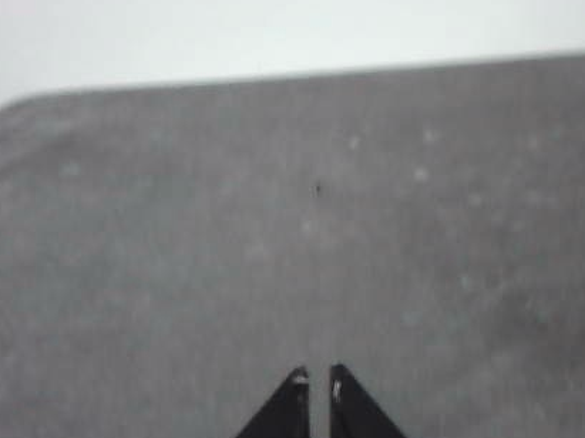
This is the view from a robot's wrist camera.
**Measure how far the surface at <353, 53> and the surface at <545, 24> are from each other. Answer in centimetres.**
20.7 cm

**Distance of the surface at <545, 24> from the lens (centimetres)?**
68.9 cm

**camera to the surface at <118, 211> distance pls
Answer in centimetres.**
48.5 cm

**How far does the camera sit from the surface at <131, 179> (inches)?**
20.8 in

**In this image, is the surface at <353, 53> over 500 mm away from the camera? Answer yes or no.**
Yes

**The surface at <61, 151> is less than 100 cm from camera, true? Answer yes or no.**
Yes

